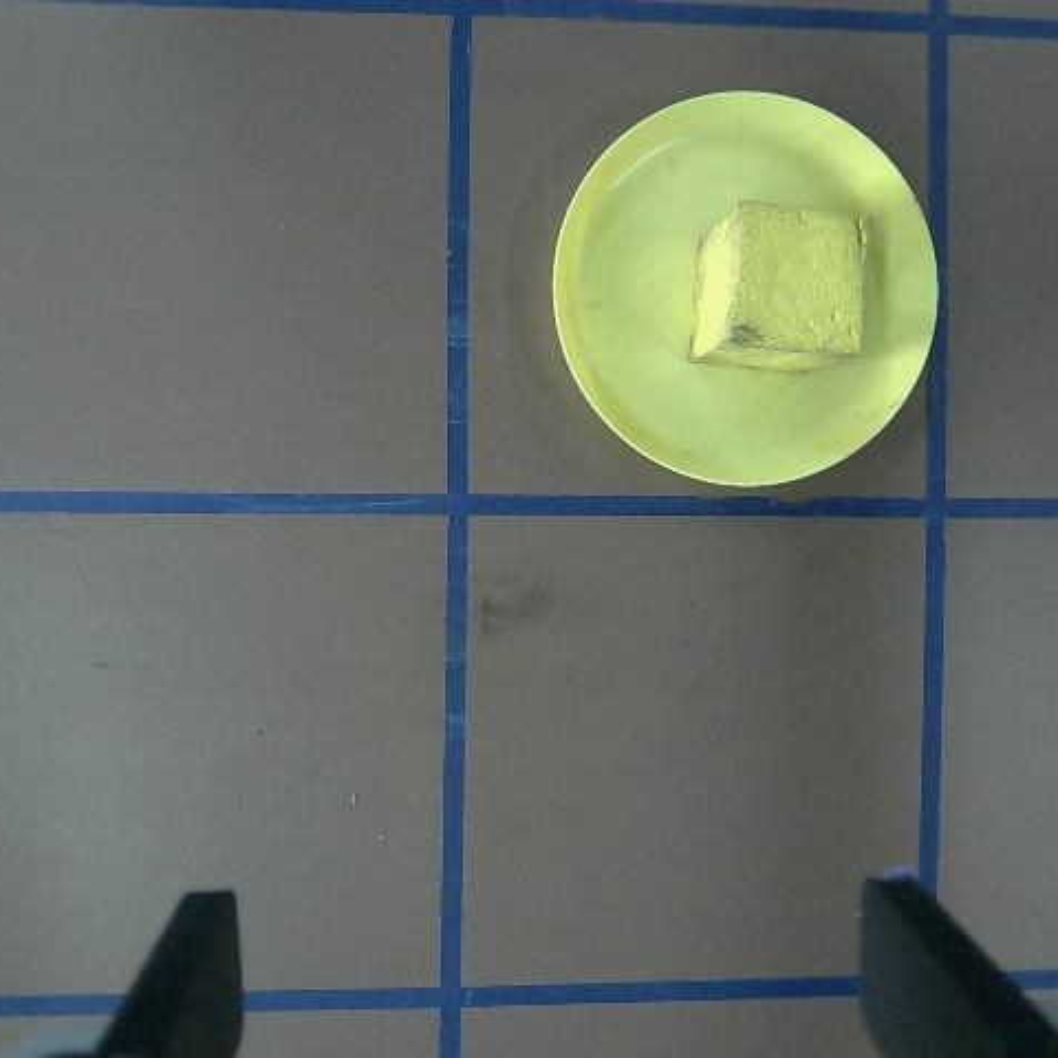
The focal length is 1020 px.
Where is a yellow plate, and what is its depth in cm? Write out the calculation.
Pixel: (717, 424)
Endpoints: (745, 93), (745, 486)
Apparent size = 486 - 93 = 393 px
Real size ≈ 18.4 cm
Depth = focal length * real size / apparent size = 1020 * 18.4 / 393 = 47.8 cm
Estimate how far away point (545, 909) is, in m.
0.496
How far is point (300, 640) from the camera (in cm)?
48.5
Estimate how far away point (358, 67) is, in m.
0.481
